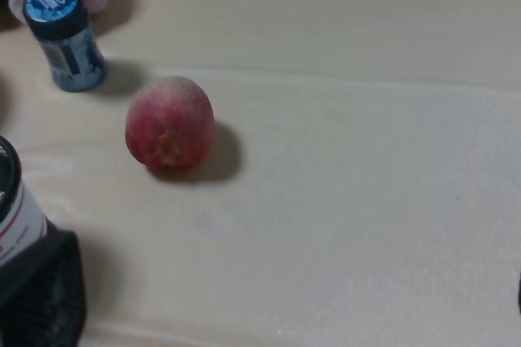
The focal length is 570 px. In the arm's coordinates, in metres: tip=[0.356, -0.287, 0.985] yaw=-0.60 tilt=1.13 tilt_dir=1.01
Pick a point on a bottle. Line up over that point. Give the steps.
Bottle: at (64, 34)
Going straight down, the gripper lands: below the picture
Offset right in the picture ≈ -0.196 m
Offset up in the picture ≈ 0.311 m
Picture right, in the arm's axes = (cos(yaw), sin(yaw)) = (cos(-0.60), sin(-0.60)) = (0.825, -0.565)
Picture up, in the arm's axes = (-sin(yaw), cos(yaw)) = (0.565, 0.825)
Move = offset right × picture right + offset up × picture up = -0.196 × (0.825, -0.565) + 0.311 × (0.565, 0.825) = (0.014, 0.367) m
Target = tip + move = (0.356, -0.287) + (0.014, 0.367) = (0.370, 0.080) m
Length of the move = √(0.014² + 0.367²) = 0.367 m
Lined up before the move (within 0.02 m)? 0.367 ≥ 0.02, so no
